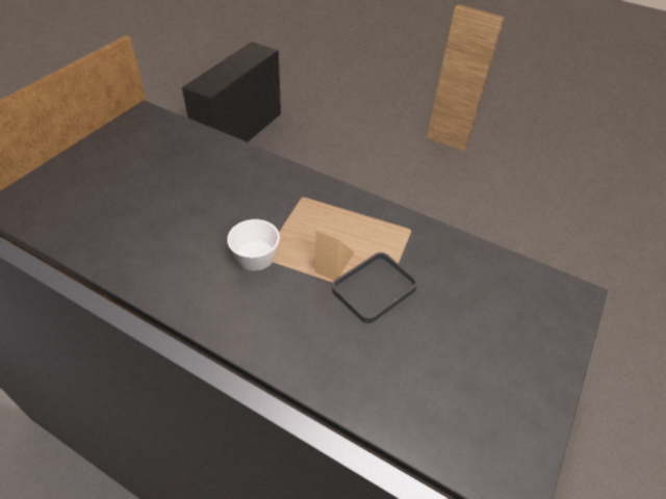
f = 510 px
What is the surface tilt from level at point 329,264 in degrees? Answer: 90°
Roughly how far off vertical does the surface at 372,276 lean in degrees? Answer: 90°
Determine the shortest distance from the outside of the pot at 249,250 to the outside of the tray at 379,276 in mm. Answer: 146 mm
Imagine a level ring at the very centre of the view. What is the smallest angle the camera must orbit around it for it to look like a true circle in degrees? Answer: 42°
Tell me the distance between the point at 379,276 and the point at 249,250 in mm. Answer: 305 mm
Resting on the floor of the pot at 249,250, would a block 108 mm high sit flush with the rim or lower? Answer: no
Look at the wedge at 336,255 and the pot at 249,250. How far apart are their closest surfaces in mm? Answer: 88 mm
